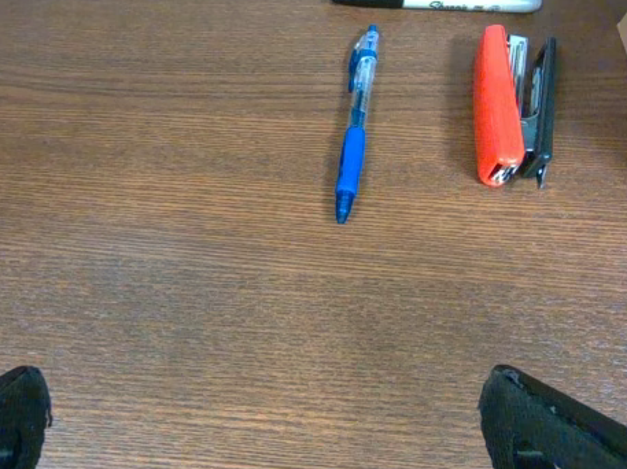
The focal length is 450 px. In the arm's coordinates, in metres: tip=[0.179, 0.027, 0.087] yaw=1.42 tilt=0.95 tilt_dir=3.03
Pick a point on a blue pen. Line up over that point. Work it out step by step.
Blue pen: pixel (365, 55)
Where the gripper would land: (280, 426)
Gap right in the picture ~ 0.052 m
Gap up in the picture ~ 0.204 m
Picture right, in the arm's axes = (cos(yaw), sin(yaw)) = (cos(1.42), sin(1.42)) = (0.150, 0.989)
Picture up, in the arm's axes = (-sin(yaw), cos(yaw)) = (-0.989, 0.150)
Move = gap right * picture right + gap up * picture up = 0.052 * (0.150, 0.989) + 0.204 * (-0.989, 0.150) = (-0.194, 0.082) m
New position = tip + move = (0.179, 0.027) + (-0.194, 0.082) = (-0.015, 0.109) m
Distance to move = sqrt((-0.194)**2 + 0.082**2) = 0.211 m
Lined up to begin with (within 0.02 m)? 0.211 >= 0.02, so no
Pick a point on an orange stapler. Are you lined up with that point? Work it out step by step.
Orange stapler: pixel (513, 113)
Where the gripper would land: (280, 426)
Gap right in the picture ~ 0.121 m
Gap up in the picture ~ 0.145 m
Picture right, in the arm's axes = (cos(yaw), sin(yaw)) = (cos(1.42), sin(1.42)) = (0.150, 0.989)
Picture up, in the arm's axes = (-sin(yaw), cos(yaw)) = (-0.989, 0.150)
Move = gap right * picture right + gap up * picture up = 0.121 * (0.150, 0.989) + 0.145 * (-0.989, 0.150) = (-0.125, 0.141) m
New position = tip + move = (0.179, 0.027) + (-0.125, 0.141) = (0.054, 0.168) m
Distance to move = sqrt((-0.125)**2 + 0.141**2) = 0.188 m
Lined up (within 0.02 m)? 0.188 >= 0.02, so no
